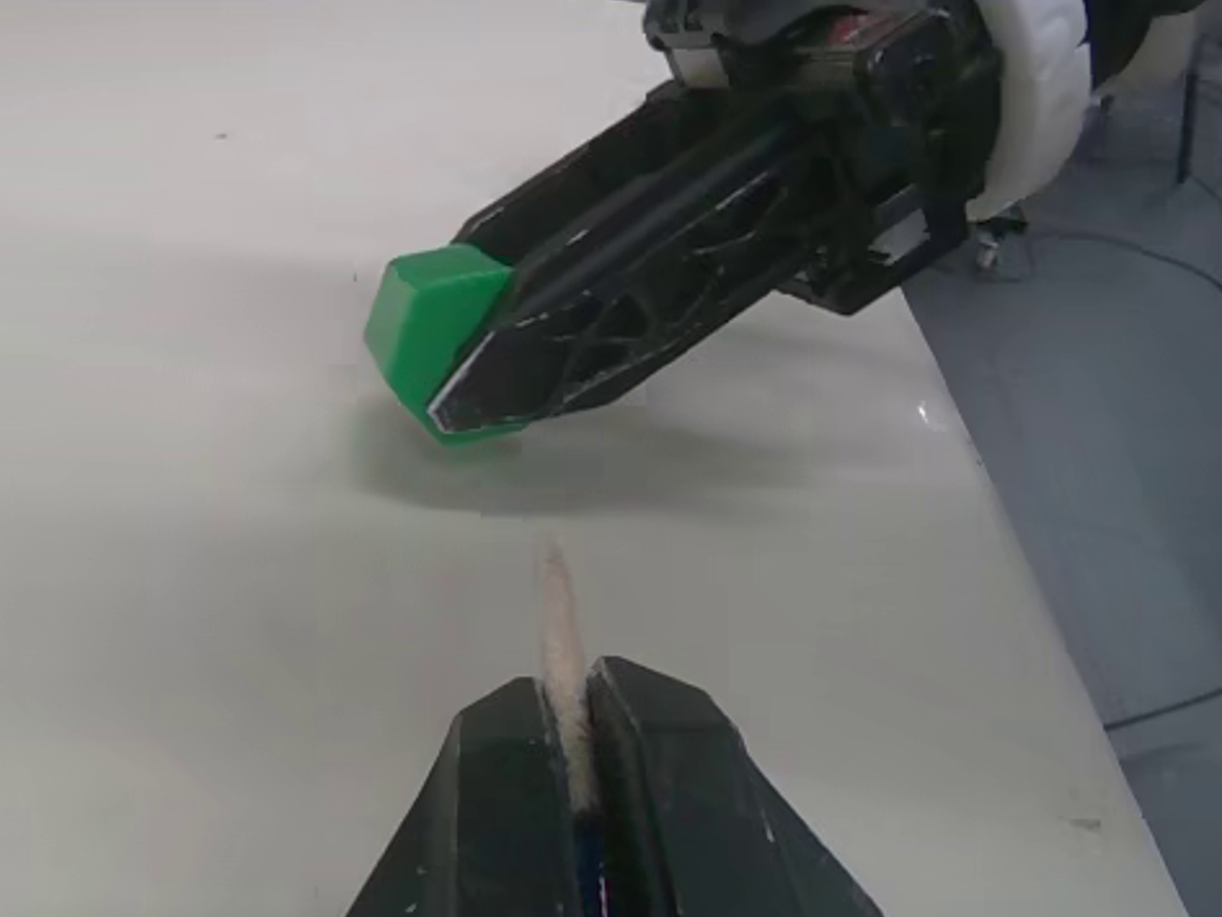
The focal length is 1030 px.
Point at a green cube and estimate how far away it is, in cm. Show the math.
Pixel: (432, 316)
Endpoints: (403, 406), (457, 244)
Span in pixels = √((457 − 403)² + (406 − 244)²) = 171 px
Physical span ≈ 3.1 cm
Distance = focal length × physical span / span in pixels = 1030 × 3.1 / 171 = 18.7 cm
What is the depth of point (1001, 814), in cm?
14.5
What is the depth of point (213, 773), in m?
0.134
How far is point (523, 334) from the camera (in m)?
0.171
